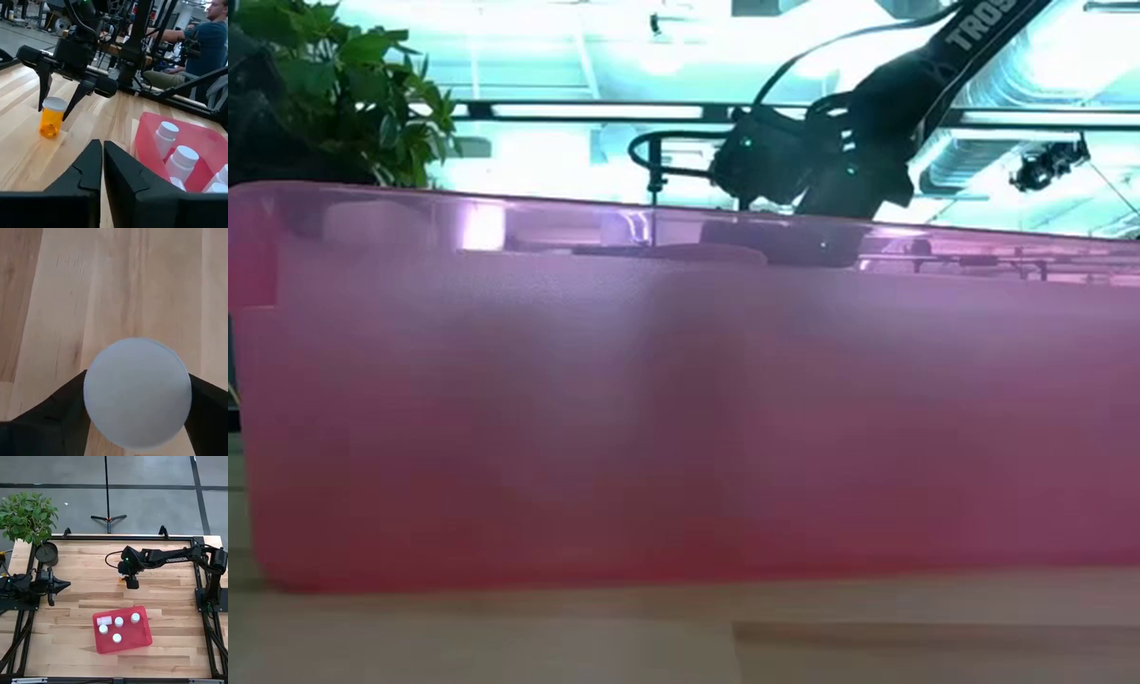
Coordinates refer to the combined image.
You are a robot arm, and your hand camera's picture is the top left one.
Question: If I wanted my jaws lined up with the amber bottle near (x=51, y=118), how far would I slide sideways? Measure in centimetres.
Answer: Left by 7.4 cm.

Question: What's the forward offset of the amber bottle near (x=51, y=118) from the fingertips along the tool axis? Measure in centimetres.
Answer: 25.2 cm.

